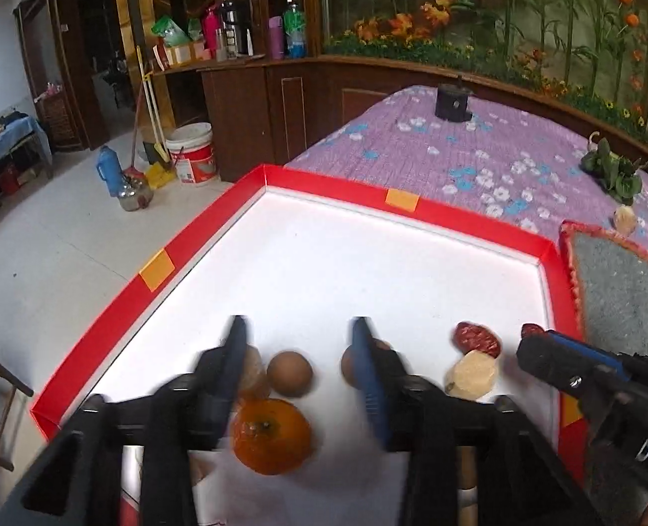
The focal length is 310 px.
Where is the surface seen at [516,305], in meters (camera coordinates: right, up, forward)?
(0.137, -0.031, 0.186)

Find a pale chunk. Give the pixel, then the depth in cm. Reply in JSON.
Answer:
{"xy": [472, 374], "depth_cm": 13.4}

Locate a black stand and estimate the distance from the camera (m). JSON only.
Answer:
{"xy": [452, 101], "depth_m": 0.465}

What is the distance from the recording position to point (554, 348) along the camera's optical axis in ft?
0.347

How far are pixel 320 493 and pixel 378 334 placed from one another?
93mm

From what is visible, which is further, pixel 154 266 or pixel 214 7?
pixel 214 7

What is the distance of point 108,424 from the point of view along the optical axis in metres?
0.058

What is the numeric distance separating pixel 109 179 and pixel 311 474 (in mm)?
2178

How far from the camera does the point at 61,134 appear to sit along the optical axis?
2.555 metres

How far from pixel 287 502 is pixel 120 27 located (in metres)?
2.524

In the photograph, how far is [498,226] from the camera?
8.49 inches

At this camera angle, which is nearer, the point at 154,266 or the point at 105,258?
the point at 154,266

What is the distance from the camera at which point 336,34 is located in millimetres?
1205

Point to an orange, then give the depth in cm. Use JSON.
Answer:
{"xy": [272, 436], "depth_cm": 10.2}

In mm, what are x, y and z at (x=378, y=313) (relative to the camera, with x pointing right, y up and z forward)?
(33, -30, 183)

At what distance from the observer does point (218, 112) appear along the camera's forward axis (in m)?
1.492

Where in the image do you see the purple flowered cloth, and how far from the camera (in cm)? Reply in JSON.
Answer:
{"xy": [477, 161], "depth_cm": 36.9}

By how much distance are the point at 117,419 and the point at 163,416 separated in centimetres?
1.8

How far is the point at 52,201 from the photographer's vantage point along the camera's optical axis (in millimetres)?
1839

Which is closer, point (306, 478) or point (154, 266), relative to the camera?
point (306, 478)

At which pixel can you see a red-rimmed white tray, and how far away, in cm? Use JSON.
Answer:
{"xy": [212, 236], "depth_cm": 22.0}

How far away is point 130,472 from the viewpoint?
0.101 meters

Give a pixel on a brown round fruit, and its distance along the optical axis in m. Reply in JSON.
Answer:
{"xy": [289, 374], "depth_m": 0.132}
